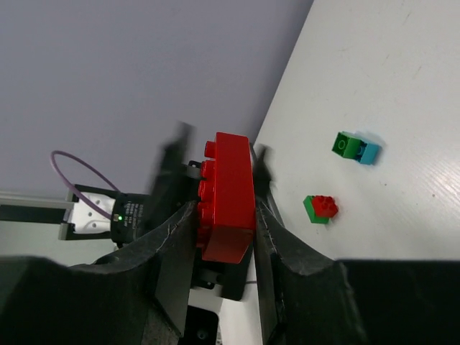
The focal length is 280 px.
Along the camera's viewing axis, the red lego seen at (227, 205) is 132 mm out.
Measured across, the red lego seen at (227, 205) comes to 27 mm.
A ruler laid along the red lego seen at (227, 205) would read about 70 mm.
